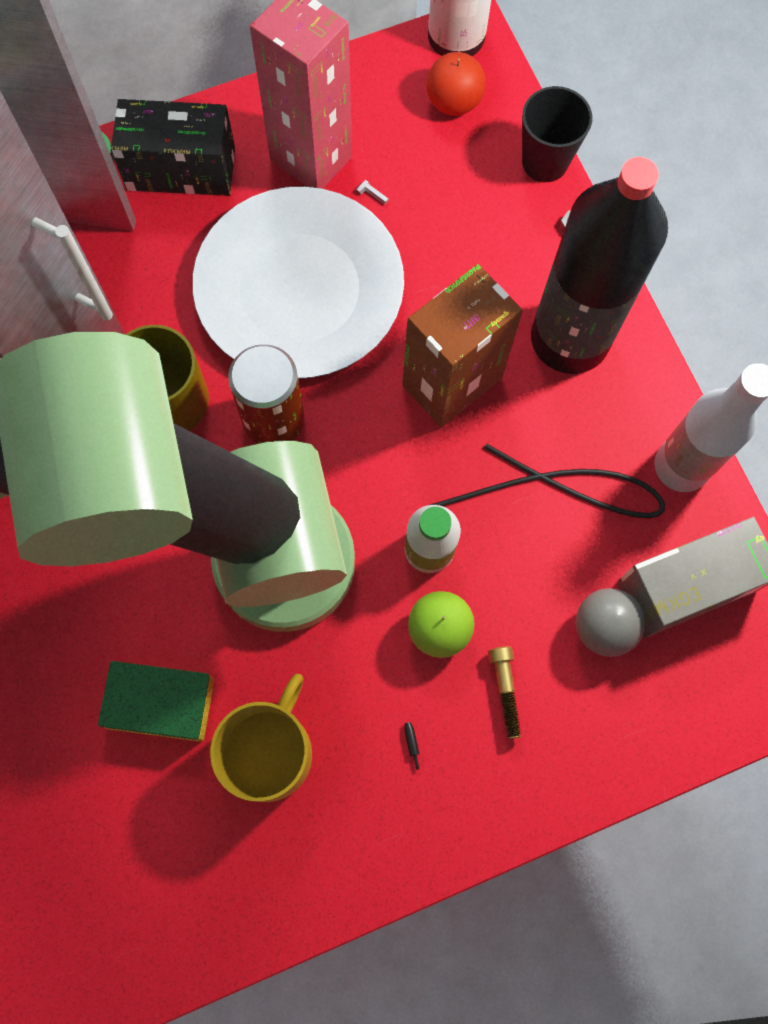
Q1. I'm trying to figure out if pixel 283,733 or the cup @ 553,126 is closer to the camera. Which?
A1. pixel 283,733

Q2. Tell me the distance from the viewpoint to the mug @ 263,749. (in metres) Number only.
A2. 1.042

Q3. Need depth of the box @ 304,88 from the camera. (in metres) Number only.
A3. 1.040

